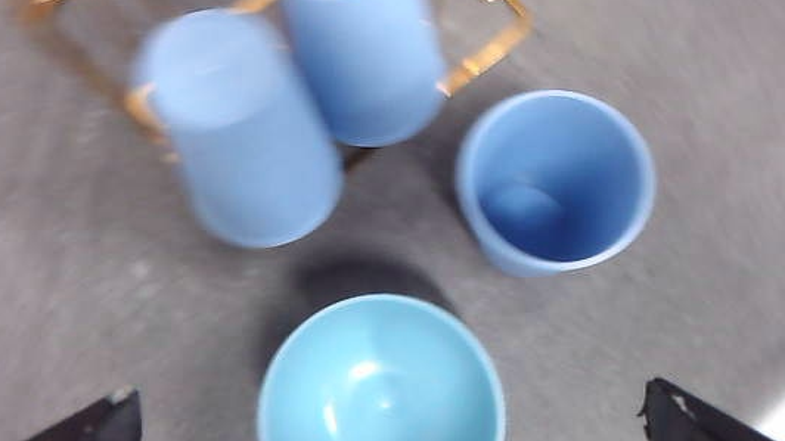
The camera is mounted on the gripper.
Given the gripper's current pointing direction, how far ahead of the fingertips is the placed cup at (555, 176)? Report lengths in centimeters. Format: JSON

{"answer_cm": 26}

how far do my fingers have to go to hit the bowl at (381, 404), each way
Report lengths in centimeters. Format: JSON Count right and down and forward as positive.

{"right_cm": -1, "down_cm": 15, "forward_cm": 22}

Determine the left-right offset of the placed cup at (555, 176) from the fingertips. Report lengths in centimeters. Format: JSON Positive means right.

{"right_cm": 9}

